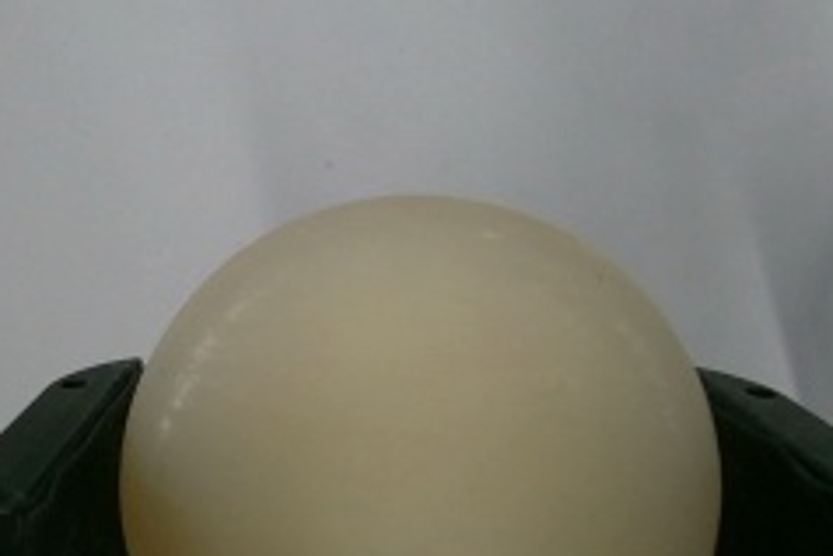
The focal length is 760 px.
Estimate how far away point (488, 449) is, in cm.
7.1
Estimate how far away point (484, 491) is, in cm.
7.2
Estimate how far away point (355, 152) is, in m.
0.16
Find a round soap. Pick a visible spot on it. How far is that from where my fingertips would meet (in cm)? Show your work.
Where the fingertips would meet: at (388, 393), depth ≈ 11.2 cm
Round soap: at (425, 466), depth ≈ 7.1 cm
Ahead = object depth - fingertip depth = 7.1 - 11.2 = -4.1 cm
Right of the fingertips ≈ 0.0 cm
Down from the fingertips ≈ 0.5 cm
Total distance = √(ahead² + right² + down²) = √((-4.1)² + 0.0² + 0.5²) = 4.1 cm
